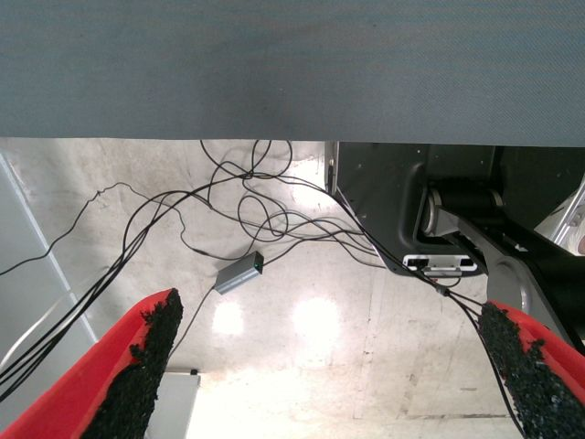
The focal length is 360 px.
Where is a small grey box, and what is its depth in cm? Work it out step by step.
Pixel: (249, 267)
Edge pixels: (215, 285), (263, 259)
Apparent span = sqrt((263 - 215)^2 + (285 - 259)^2) = 55 px
Actual span: about 21.8 cm
Distance = focal length * actual span / apparent span = 360 * 21.8 / 55 = 142.7 cm
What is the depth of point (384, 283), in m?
1.528
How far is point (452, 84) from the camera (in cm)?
19.8
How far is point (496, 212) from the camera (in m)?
0.810
